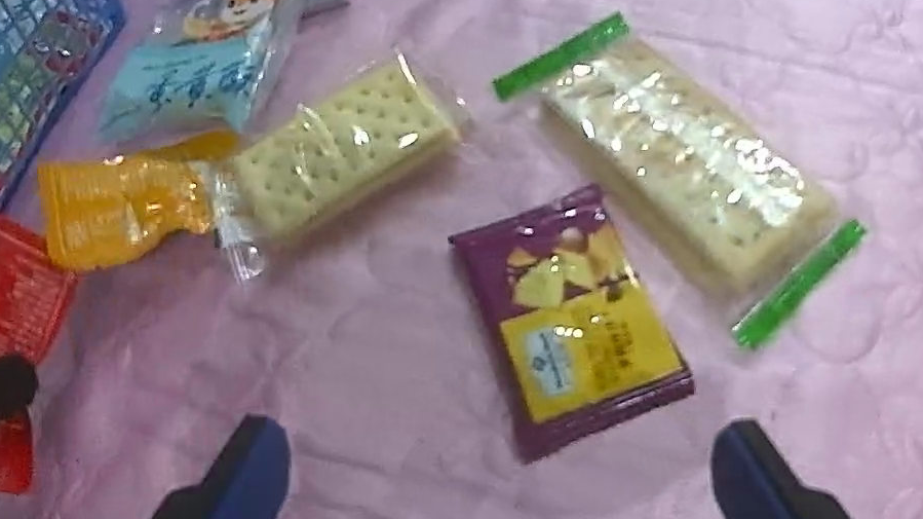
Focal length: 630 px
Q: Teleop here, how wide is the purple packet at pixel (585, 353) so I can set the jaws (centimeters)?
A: Around 5 cm across.
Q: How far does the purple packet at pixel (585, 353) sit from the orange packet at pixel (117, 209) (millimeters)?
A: roughly 174 mm
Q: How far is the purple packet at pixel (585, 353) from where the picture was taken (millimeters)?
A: The depth is 182 mm.
